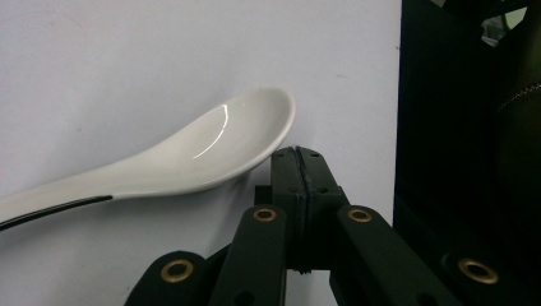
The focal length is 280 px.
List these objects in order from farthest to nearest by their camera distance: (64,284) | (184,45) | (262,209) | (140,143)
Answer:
(184,45) → (140,143) → (64,284) → (262,209)

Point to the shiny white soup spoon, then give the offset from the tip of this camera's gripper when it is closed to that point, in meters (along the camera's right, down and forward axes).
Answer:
(211, 149), offset (-0.030, -0.009, -0.018)

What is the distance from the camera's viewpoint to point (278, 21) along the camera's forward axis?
154mm

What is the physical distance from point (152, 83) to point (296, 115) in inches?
2.67

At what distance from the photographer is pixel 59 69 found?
122mm

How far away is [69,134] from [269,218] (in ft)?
0.312

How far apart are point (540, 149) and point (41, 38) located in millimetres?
281

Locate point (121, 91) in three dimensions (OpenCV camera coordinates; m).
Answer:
(-0.066, -0.028, 0.122)

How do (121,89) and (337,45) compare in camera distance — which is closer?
(121,89)

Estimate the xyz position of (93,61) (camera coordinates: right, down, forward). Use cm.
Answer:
(-8.1, -4.2, 12.6)

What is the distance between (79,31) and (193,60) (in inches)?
2.19

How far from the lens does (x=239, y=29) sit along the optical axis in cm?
14.7

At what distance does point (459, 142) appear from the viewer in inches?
8.37

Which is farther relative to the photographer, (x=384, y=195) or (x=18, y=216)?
(x=384, y=195)

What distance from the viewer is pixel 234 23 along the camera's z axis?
14.8cm

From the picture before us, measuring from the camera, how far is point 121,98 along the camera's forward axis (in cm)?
12.1

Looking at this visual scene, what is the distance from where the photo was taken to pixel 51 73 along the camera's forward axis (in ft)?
0.397

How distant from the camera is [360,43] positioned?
6.13 inches
